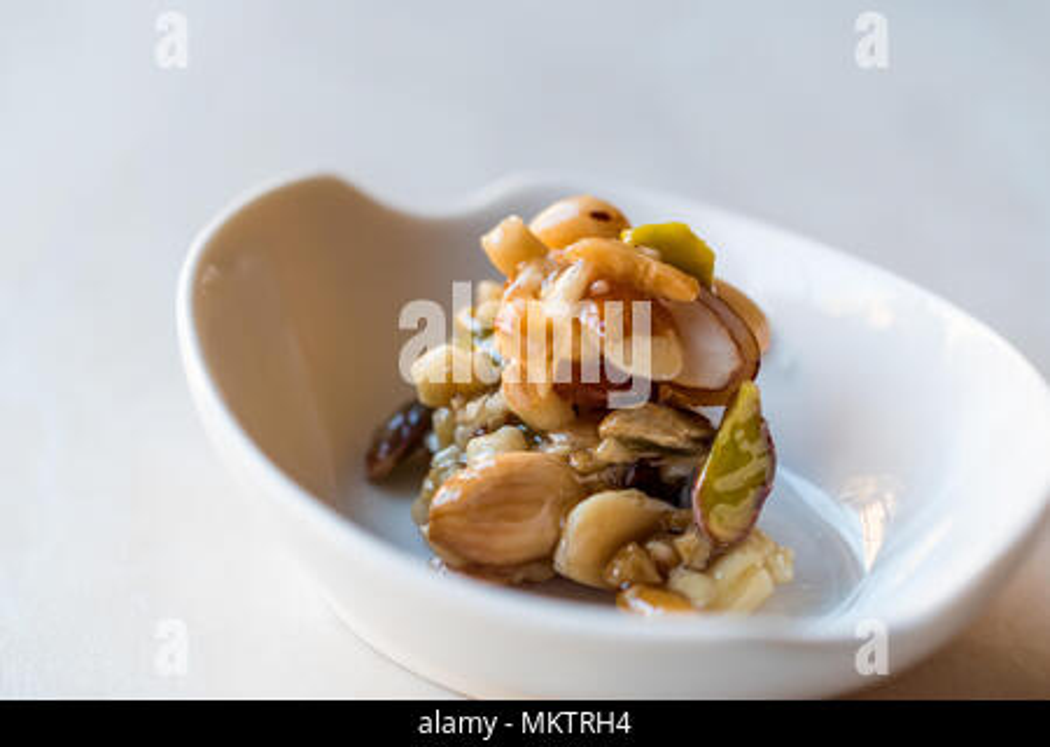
Find the distance between the almond at pixel column 502, row 510 and the camera. Measure in centimetres. No need to be exact.
Answer:
26
Looking at the nut snack at pixel column 596, row 421, how wide is it? Measure in centimetres. No need to be exact.
Answer:
5
Say how far the almond at pixel column 502, row 510 is from the caramelized nut at pixel column 631, row 269. Measure in centimetres. No need to be exact.
Answer:
4
Does the almond at pixel column 502, row 510 measure less than 3 centimetres from side to side?
Answer:
yes
How much length does the almond at pixel column 502, row 510 have? Measure in centimetres. No need to be exact.
Answer:
2
